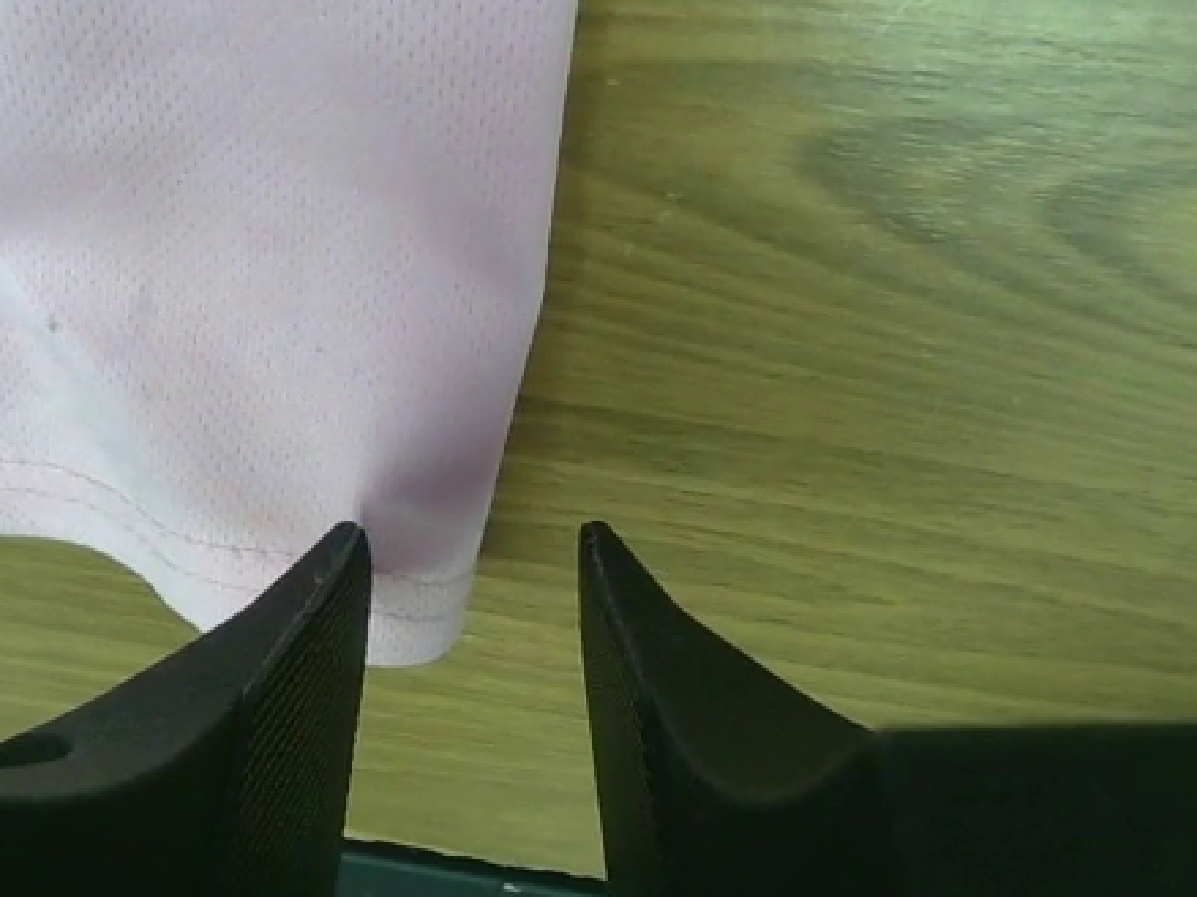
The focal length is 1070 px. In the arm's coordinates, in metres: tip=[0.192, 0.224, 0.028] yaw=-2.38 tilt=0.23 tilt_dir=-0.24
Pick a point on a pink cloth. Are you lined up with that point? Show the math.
Pink cloth: pixel (102, 99)
Spot straight below the gripper: (476, 510)
Error right in the picture ≈ -0.041 m
Error up in the picture ≈ 0.060 m
Picture right, in the arm's axes = (cos(yaw), sin(yaw)) = (cos(-2.38), sin(-2.38)) = (-0.724, -0.690)
Picture up, in the arm's axes = (-sin(yaw), cos(yaw)) = (0.690, -0.724)
Move = error right × picture right + error up × picture up = -0.041 × (-0.724, -0.690) + 0.060 × (0.690, -0.724) = (0.071, -0.015) m
Goal = tip + move = (0.192, 0.224) + (0.071, -0.015) = (0.263, 0.209) m
Length of the move = √(0.071² + (-0.015)²) = 0.073 m
Lined up (within 0.02 m)? 0.073 ≥ 0.02, so no
